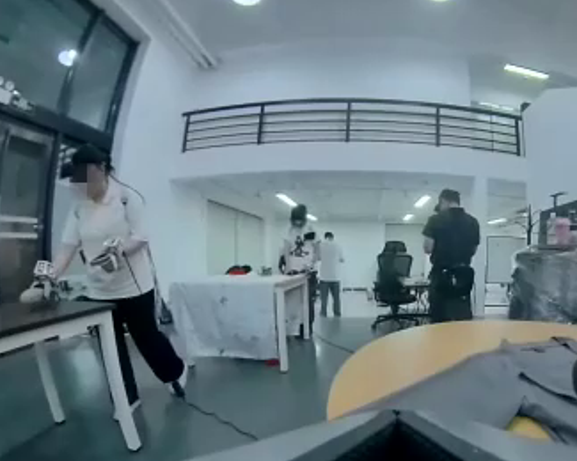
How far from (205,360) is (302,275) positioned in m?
1.330

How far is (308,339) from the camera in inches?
118.90

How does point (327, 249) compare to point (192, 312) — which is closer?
point (192, 312)

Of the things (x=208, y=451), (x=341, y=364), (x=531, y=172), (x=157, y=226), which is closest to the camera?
(x=208, y=451)

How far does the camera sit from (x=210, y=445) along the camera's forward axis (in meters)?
1.206

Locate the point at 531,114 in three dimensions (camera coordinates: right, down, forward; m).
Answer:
(3.662, -2.137, 3.065)

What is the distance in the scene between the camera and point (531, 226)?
2.675 m

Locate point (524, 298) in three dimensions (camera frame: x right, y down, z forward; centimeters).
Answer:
(138.1, 37.9, 114.1)

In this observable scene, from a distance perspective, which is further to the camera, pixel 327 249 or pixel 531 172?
pixel 327 249

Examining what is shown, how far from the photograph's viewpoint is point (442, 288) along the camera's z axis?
5.565 feet

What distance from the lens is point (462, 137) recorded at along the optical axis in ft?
12.589

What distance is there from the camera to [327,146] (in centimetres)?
440.7

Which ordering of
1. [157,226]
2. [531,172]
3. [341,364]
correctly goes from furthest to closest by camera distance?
[157,226]
[531,172]
[341,364]

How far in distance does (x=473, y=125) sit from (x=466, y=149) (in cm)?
66.1

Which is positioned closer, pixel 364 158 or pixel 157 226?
pixel 364 158

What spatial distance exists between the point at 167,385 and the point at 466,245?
8.426ft

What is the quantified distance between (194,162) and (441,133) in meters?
4.344

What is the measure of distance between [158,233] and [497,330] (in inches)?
200.87

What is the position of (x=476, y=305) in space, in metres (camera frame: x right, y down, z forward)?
(3.024, 1.203, 3.519)

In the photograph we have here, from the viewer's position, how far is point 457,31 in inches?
156.23

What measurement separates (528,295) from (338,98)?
436.8 cm

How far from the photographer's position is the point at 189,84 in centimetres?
535.5

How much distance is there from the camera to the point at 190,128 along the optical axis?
536.3 cm
